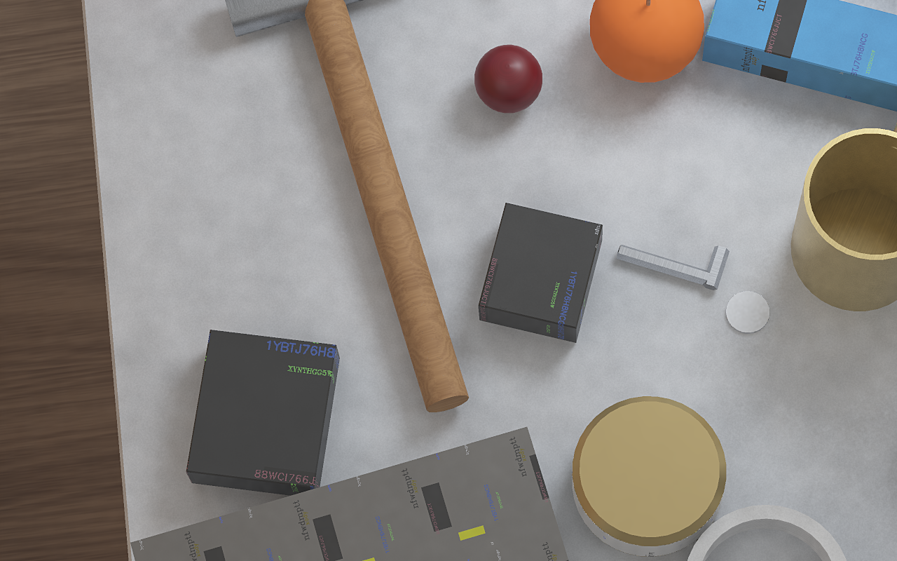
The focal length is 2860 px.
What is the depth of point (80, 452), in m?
2.602
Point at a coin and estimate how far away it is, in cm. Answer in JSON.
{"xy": [748, 312], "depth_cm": 163.2}
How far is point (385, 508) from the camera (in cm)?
157.4
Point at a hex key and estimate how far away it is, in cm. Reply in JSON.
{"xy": [678, 267], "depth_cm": 163.6}
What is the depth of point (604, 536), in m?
1.578
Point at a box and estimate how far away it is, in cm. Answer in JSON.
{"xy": [540, 272], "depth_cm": 161.6}
